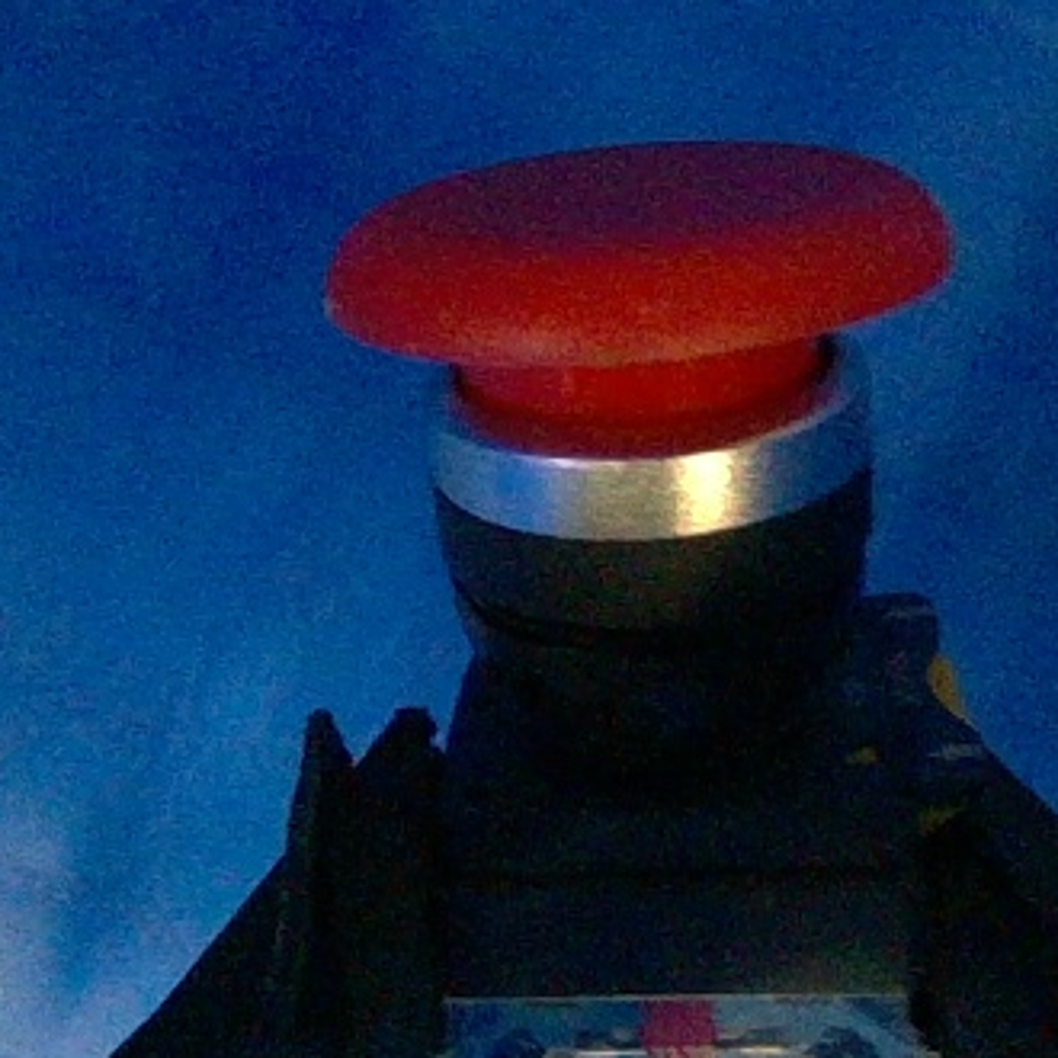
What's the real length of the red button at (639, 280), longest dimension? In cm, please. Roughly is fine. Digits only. 4
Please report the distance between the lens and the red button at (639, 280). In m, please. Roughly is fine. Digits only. 0.07
